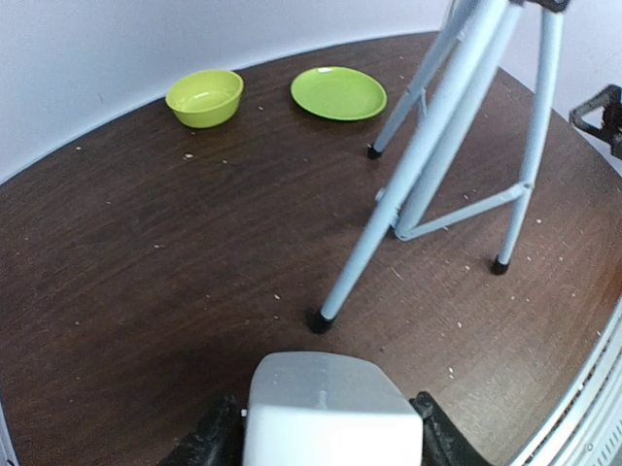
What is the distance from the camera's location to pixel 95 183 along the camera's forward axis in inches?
15.17

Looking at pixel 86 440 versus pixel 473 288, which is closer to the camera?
pixel 86 440

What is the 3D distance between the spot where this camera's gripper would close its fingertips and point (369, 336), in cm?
22.8

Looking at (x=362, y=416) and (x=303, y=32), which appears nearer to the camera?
(x=362, y=416)

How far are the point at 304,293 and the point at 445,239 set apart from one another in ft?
0.60

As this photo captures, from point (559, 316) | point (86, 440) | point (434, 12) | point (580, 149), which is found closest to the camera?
point (86, 440)

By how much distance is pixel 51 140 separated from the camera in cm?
42.1

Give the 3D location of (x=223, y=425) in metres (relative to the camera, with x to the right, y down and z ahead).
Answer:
(-0.024, 0.045, 0.070)

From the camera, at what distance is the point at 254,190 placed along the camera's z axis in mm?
391

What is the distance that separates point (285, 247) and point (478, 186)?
0.938 ft

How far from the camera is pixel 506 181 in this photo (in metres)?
0.44

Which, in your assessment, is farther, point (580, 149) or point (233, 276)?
point (580, 149)

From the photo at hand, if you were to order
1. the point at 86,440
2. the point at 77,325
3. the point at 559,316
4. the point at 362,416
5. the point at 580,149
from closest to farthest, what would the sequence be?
the point at 362,416
the point at 86,440
the point at 77,325
the point at 559,316
the point at 580,149

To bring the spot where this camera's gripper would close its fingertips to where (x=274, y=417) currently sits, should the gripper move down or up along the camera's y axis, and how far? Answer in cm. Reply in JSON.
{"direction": "up", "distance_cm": 1.7}

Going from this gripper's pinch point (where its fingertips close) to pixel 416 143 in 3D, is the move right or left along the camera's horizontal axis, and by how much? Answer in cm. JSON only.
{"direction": "right", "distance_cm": 5.4}

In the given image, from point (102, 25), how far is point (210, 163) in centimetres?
30.0

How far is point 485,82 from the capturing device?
177mm

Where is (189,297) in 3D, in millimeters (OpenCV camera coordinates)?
(-135, 56, 318)

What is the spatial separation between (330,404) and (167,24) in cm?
58.2

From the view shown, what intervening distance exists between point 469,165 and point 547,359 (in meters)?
0.29

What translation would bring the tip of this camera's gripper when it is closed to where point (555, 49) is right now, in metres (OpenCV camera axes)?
(0.143, -0.171, 0.047)

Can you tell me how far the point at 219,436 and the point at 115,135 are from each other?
1.719 ft

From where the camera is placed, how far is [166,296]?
1.037 ft

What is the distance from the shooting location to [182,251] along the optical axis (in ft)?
1.13

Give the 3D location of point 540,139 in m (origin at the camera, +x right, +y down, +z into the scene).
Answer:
(0.163, -0.077, 0.195)

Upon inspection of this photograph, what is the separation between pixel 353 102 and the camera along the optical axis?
0.49 m

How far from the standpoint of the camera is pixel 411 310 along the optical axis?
32.9 centimetres
